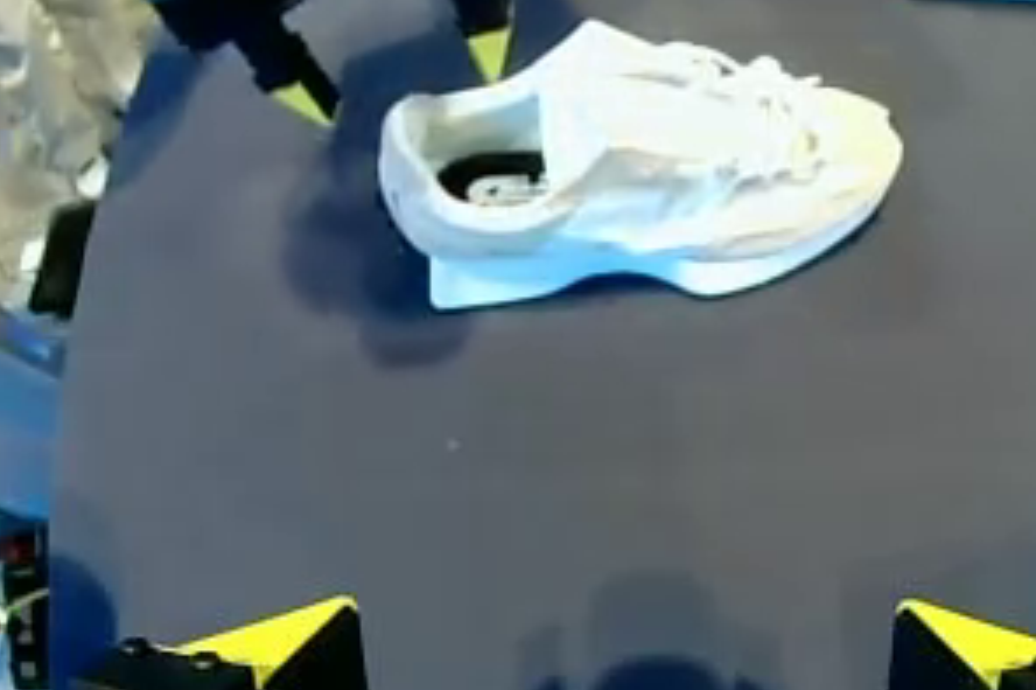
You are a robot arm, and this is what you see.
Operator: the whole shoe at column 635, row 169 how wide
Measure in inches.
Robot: From the image, the width of the whole shoe at column 635, row 169 is estimated at 5.0 inches.
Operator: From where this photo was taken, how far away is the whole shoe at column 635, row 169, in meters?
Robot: The whole shoe at column 635, row 169 has a depth from the camera of 0.327 meters.
